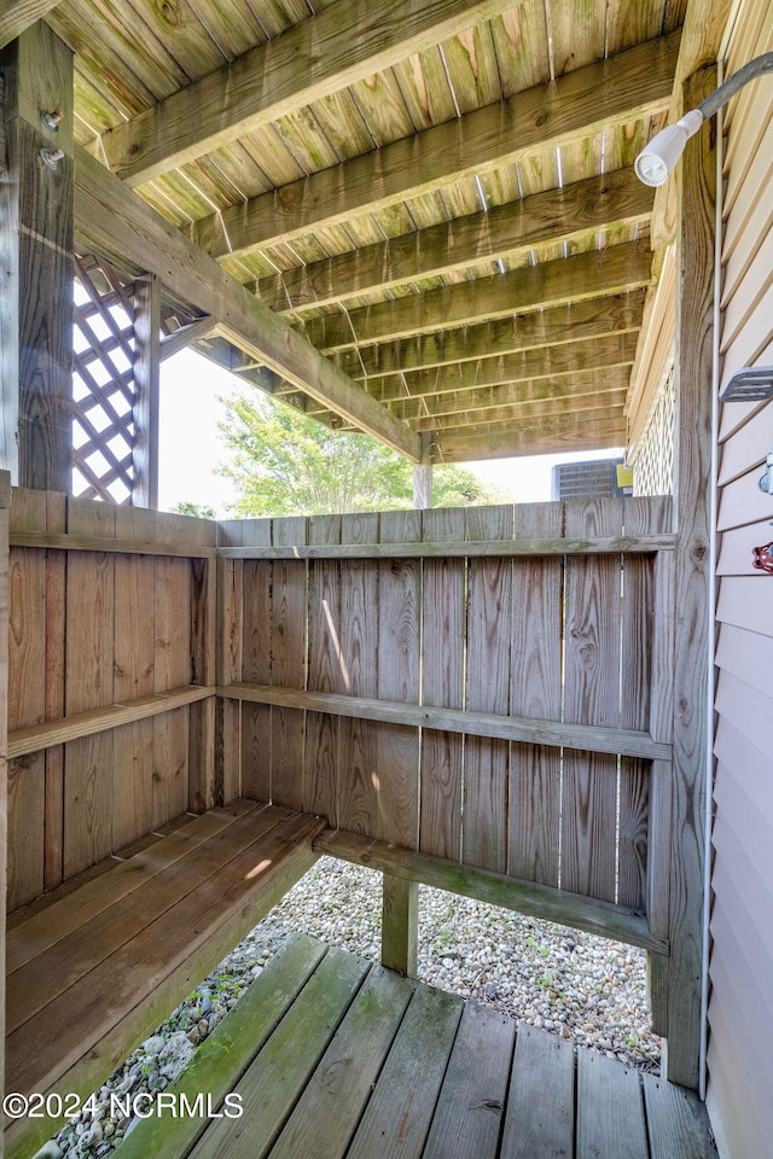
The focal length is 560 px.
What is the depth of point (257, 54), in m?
1.37
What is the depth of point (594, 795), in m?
1.47
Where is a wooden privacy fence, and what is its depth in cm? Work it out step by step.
Position in the image: (465, 691)
Opposite edges: (219, 578), (668, 785)
Size in the image = √((668 − 219)² + (785 − 578)²) = 494 px
True size ≈ 140.4 cm
Distance = focal length × true size / size in the image = 560 × 140.4 / 494 = 159.2 cm
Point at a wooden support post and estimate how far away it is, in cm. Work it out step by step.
Position in the image: (695, 588)
Opposite edges: (687, 1081), (702, 74)
Size in the image = √((702 − 687)² + (1081 − 74)²) = 1007 px
True size ≈ 236.4 cm
Distance = focal length × true size / size in the image = 560 × 236.4 / 1007 = 131.5 cm
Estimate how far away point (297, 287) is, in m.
2.18
